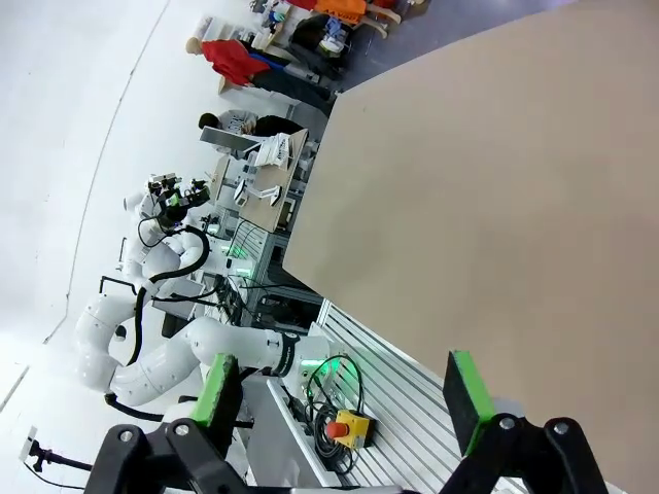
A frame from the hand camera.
Seen from the camera, pixel (616, 56) lies at a depth of 0.32m.
How much farther pixel (68, 477) is than pixel (533, 230) from the camera: 1.20m.
The depth of pixel (69, 212) is 3.09m.
The distance from the camera to pixel (39, 241) is 3.01m.
The estimated distance from pixel (386, 30) to pixel (616, 56) is 3.34m.
The camera sees pixel (386, 30) at a depth of 3.08m.
Pixel (173, 110) lies at roughly 3.29m from the camera.
